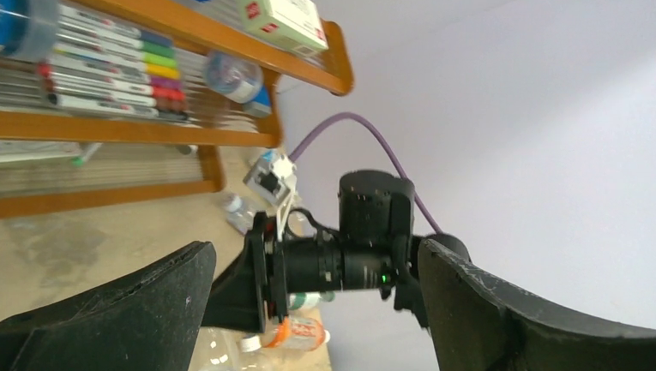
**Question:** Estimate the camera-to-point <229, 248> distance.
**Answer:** I'd say 66.8 cm.

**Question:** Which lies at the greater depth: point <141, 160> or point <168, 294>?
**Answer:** Point <141, 160>, I'd say.

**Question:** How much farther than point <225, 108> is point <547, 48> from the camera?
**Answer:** Point <547, 48> sits 20.4 cm further back.

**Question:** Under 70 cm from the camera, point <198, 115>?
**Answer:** Yep.

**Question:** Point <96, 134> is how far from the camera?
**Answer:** Point <96, 134> sits about 32.7 cm away.

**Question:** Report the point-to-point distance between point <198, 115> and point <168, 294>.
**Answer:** Approximately 37.0 cm.

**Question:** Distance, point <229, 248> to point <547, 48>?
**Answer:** I get 71.0 cm.

